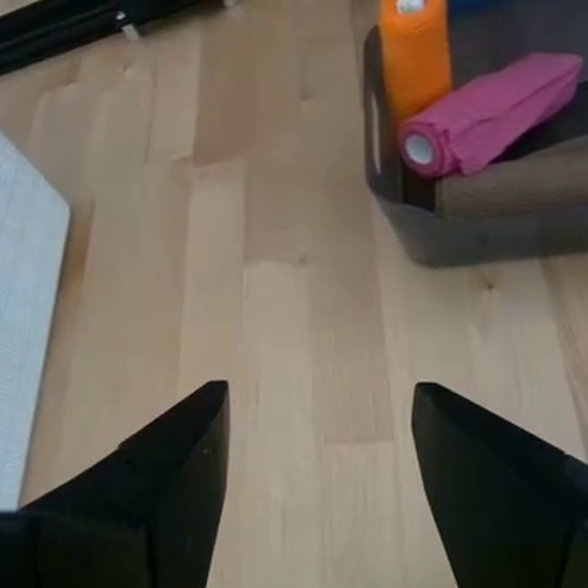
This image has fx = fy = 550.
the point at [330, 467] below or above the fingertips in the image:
below
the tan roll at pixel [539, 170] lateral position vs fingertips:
right 14 cm
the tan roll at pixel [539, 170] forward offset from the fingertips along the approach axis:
22 cm
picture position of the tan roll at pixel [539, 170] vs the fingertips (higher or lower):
higher
